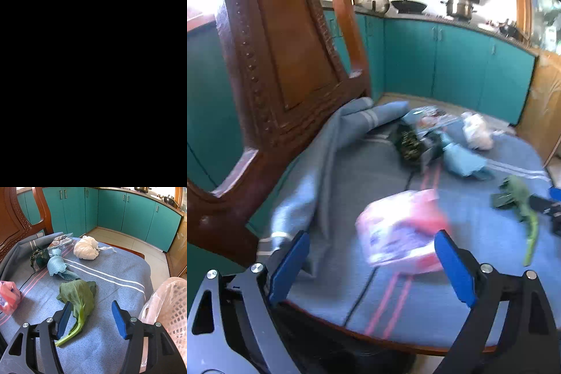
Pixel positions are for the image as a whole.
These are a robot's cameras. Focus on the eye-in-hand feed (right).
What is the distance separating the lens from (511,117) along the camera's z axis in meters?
1.143

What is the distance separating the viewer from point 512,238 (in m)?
0.162

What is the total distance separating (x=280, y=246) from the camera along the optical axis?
0.117 meters

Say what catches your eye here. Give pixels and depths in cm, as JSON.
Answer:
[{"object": "pink plastic packet", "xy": [401, 227], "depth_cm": 12.8}, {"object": "blue blanket", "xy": [335, 184], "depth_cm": 23.3}]

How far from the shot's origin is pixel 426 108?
0.933 ft

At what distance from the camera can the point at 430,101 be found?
54.33 inches

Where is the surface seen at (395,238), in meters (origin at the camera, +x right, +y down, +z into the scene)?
(0.016, 0.038, 0.128)

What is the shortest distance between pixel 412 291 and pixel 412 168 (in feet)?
0.503

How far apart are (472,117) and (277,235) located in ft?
1.094

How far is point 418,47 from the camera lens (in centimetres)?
104.5

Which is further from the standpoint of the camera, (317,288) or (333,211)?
(333,211)

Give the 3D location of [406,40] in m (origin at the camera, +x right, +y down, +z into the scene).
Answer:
(0.269, -1.167, 1.024)

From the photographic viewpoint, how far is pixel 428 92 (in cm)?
132.7

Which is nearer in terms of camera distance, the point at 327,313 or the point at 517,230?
the point at 327,313

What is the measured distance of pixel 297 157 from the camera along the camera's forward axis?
18.2 cm

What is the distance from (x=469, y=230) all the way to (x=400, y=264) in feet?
0.341

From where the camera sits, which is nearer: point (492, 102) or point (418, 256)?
point (418, 256)

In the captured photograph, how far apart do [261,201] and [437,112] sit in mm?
291
